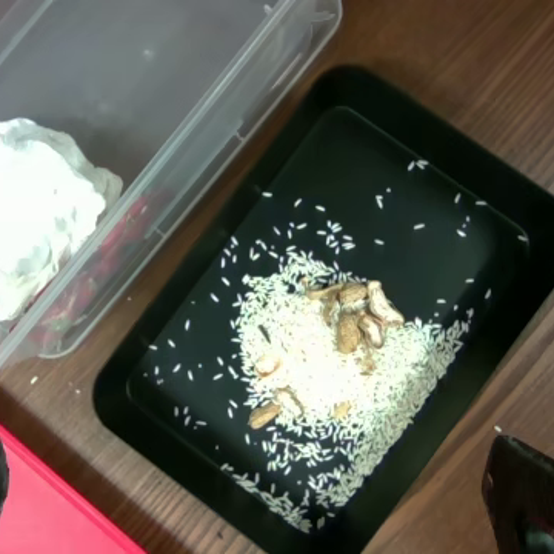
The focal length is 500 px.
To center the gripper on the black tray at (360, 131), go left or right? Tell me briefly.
Right, that's it.
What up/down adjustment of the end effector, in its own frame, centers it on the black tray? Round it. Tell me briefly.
Just 2 cm up.
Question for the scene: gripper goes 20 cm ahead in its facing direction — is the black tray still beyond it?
yes
